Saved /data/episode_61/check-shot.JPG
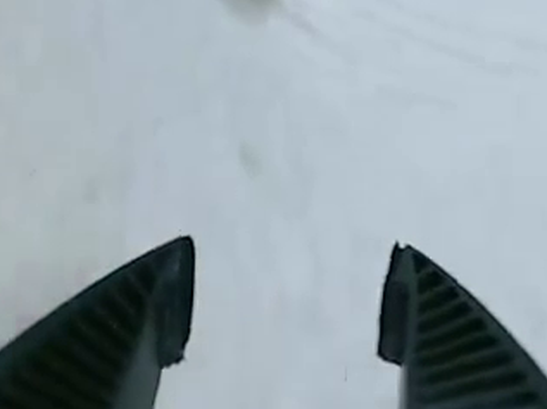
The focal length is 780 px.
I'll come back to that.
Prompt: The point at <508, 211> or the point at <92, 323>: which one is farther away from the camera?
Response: point at <508, 211>

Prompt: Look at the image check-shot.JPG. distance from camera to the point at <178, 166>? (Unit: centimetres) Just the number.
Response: 23.8

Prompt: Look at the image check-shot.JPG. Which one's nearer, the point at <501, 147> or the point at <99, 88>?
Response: point at <99, 88>

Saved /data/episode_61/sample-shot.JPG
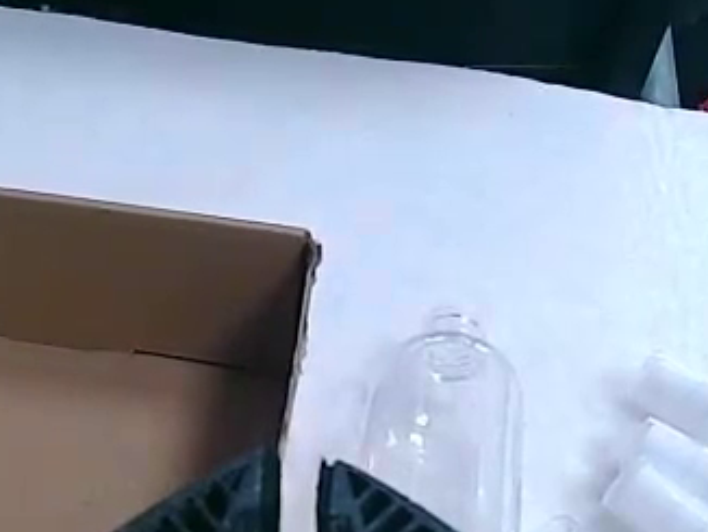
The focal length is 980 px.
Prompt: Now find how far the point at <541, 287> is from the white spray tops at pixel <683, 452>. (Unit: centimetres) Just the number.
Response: 9.2

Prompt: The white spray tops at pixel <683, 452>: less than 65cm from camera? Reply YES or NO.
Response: YES

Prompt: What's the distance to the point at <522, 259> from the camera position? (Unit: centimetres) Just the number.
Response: 35.0

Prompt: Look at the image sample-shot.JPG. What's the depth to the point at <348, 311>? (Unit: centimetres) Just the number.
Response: 31.7

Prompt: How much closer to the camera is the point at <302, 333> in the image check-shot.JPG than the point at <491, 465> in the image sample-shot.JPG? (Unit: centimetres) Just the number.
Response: 4.8

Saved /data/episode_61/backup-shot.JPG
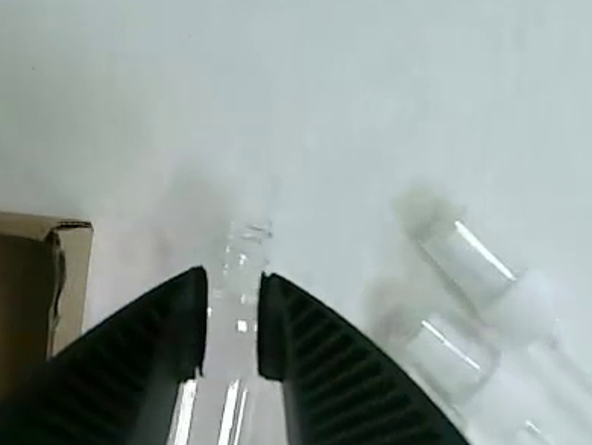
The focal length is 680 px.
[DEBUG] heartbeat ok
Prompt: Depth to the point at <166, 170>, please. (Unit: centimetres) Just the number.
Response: 21.5

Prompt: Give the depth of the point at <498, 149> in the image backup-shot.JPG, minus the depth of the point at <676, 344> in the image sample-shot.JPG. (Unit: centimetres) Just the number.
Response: -9.2

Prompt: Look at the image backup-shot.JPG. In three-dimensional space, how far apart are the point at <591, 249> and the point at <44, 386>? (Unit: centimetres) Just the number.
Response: 18.6

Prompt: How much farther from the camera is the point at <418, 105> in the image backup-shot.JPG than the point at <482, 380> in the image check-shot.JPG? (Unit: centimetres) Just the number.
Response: 12.7

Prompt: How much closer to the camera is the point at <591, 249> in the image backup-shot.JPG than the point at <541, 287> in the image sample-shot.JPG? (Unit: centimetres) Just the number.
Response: 10.8

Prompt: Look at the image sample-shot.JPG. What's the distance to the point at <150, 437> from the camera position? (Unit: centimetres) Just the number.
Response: 26.3

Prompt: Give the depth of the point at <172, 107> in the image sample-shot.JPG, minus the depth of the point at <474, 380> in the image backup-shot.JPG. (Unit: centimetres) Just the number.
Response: 19.7

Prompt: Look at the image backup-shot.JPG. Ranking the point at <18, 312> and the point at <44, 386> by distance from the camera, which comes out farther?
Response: point at <18, 312>

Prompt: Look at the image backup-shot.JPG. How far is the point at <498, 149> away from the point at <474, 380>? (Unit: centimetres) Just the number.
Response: 7.5

